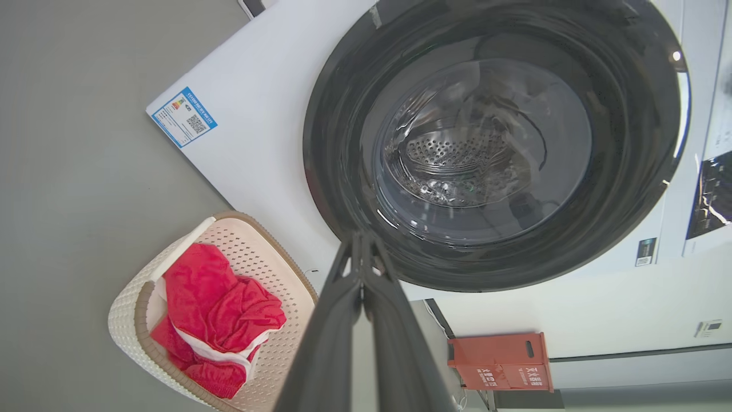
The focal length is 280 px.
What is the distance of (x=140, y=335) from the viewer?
12.01 inches

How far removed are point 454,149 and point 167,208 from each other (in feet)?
1.728

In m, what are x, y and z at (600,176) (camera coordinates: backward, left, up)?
(-0.386, -0.330, 0.059)

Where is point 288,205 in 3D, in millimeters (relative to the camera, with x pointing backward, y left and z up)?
(-577, 156, 27)

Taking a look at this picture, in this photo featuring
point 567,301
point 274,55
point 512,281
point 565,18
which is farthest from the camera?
point 567,301

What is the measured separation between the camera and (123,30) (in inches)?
20.66

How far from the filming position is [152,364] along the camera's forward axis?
32.4 cm

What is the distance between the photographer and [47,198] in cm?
36.7

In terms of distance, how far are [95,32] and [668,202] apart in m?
1.019

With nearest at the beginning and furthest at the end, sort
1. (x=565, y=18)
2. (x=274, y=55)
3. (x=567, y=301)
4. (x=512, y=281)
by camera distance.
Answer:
1. (x=565, y=18)
2. (x=274, y=55)
3. (x=512, y=281)
4. (x=567, y=301)

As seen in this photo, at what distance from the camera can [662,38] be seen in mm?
286

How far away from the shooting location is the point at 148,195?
19.26 inches

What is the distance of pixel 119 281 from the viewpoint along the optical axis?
16.48 inches

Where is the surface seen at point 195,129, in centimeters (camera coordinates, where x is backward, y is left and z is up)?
(-50.8, 30.7, 16.2)

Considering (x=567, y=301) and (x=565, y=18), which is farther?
(x=567, y=301)

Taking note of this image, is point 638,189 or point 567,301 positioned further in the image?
point 567,301

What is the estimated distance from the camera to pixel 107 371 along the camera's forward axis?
0.375 m

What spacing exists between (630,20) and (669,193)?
298mm

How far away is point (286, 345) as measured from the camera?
1.823 ft

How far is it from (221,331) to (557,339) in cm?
206.3

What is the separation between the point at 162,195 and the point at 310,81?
0.349 meters

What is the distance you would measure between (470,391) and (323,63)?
7.817ft

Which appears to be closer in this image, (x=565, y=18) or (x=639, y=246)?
(x=565, y=18)
